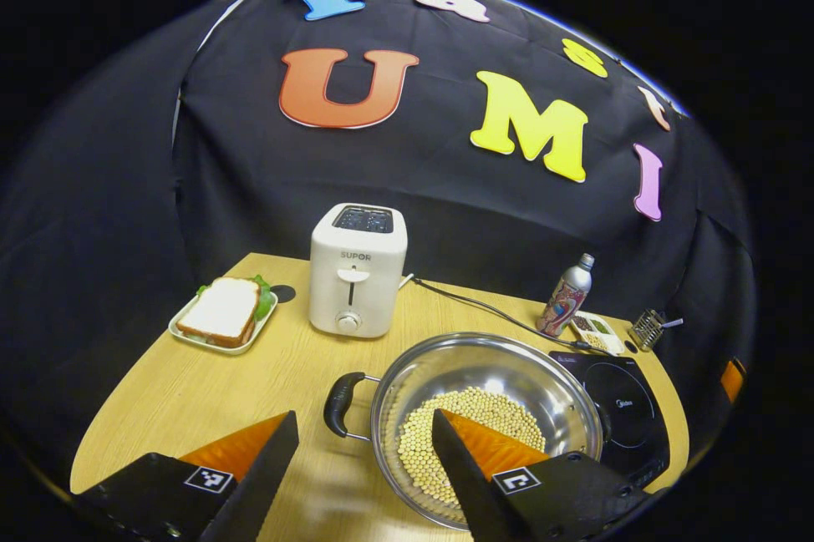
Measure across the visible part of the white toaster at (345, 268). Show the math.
Real size ≈ 11.1 cm
Edges: (310, 263), (401, 276)
Size in the image = √((401 - 310)² + (276 - 263)²) = 92 px
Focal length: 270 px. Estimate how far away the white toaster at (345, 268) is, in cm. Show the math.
Depth = focal length · real size / size in the image = 270 · 11.1 / 92 = 32.6 cm
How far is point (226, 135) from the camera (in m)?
0.431
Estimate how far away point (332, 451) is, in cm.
22.7
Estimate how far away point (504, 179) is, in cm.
51.9
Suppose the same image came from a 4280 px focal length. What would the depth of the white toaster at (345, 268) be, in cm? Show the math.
Depth = focal length · real size / size in the image = 4280 · 11.1 / 92 = 516.4 cm
